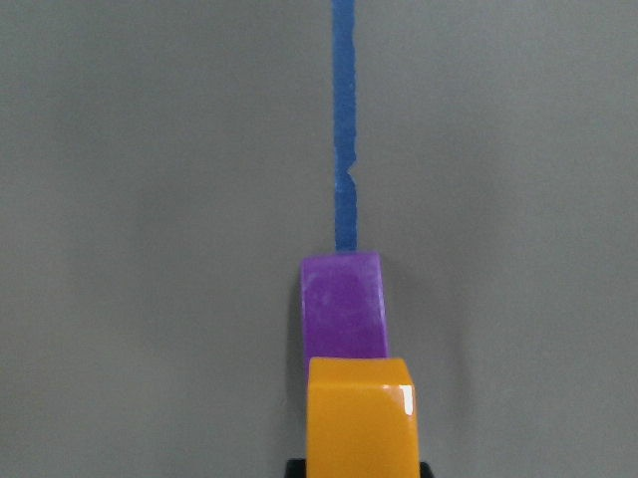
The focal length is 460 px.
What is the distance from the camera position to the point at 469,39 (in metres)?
0.193

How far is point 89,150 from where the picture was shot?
0.209 metres

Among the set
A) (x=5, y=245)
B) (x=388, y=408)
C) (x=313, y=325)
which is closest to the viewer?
(x=388, y=408)

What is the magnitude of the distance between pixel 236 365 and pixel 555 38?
0.640 ft

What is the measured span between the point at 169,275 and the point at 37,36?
0.410ft

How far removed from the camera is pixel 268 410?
0.674 ft

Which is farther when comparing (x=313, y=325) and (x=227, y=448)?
(x=227, y=448)

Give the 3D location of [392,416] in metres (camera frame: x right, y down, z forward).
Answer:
(0.020, 0.051, 0.130)

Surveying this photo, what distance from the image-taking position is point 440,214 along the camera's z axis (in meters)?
0.197

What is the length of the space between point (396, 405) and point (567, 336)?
0.104m

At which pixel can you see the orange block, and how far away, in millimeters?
(359, 413), 130 millimeters

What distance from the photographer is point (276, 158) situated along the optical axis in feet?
0.662

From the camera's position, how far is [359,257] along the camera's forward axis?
0.576 ft

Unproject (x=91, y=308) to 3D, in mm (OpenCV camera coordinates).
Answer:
(-105, 32, 211)

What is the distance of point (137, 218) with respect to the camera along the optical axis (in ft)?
0.682

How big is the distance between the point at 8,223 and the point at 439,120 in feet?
0.657

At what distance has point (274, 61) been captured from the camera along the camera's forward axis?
0.658ft

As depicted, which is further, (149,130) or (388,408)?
(149,130)
